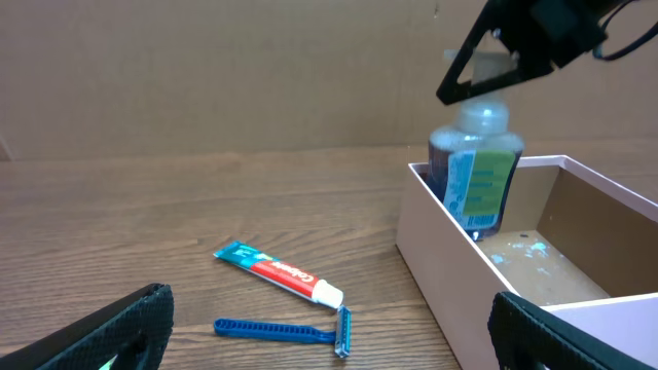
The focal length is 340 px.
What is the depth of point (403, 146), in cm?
64.3
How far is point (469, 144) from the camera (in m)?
0.29
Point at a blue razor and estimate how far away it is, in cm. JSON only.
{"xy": [229, 328], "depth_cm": 27.2}
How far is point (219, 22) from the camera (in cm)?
49.8
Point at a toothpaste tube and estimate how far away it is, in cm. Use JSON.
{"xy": [241, 255], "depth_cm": 34.6}
